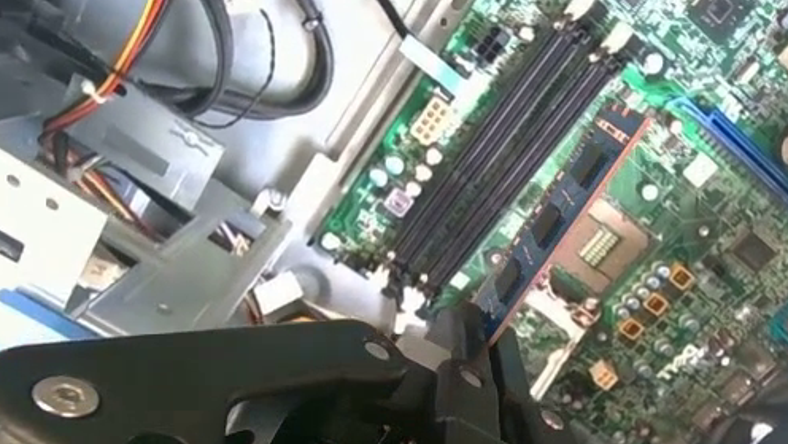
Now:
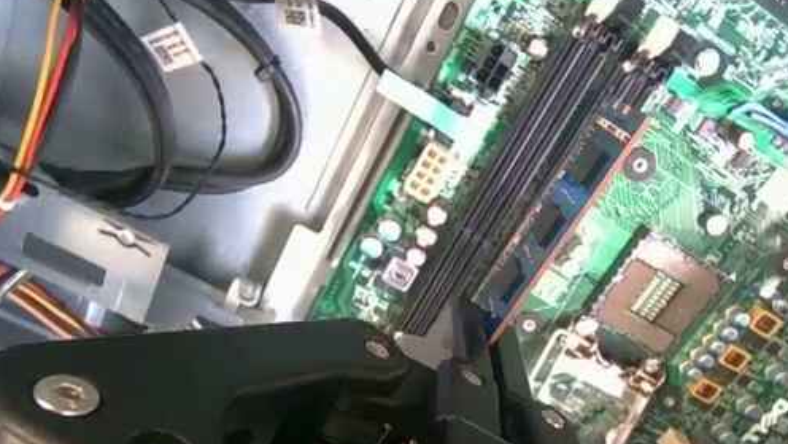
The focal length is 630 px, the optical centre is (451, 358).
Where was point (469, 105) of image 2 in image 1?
[469, 71]
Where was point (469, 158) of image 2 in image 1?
[464, 114]
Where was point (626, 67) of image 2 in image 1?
[591, 58]
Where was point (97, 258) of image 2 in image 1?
[164, 153]
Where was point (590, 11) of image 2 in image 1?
[568, 11]
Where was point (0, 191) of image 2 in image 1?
[97, 87]
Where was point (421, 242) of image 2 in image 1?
[419, 177]
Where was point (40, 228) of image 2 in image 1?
[122, 123]
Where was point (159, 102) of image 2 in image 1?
[226, 35]
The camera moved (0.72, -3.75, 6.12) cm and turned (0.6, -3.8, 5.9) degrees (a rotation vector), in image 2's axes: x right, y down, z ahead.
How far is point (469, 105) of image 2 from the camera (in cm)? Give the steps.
Same point in image 1: (469, 71)
Lens distortion: small
With the camera's turn undone = (469, 71) rotated by (-0.6, 3.8, -5.9) degrees = (481, 76)
Parallax in y = 76 - 105 = -29 px
Pixels from centre = 76 - 358 = -282 px
Depth = (focal length * move down - pixels from centre * move ahead) / parallax = (630 * (-3.75) - (-282) * 6.12) / (-29) = (-2362.5 - (-1725.84)) / (-29) = -636.66 / (-29) = 22.0 cm
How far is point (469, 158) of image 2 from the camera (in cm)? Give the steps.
Same point in image 1: (464, 114)
Lens distortion: small
With the camera's turn undone = (464, 114) rotated by (-0.6, 3.8, -5.9) degrees = (481, 119)
Parallax in y = 119 - 158 = -39 px
Pixels from centre = 119 - 358 = -239 px
Depth = (focal length * move down - pixels from centre * move ahead) / parallax = (630 * (-3.75) - (-239) * 6.12) / (-39) = (-2362.5 - (-1462.68)) / (-39) = -899.82 / (-39) = 23.1 cm
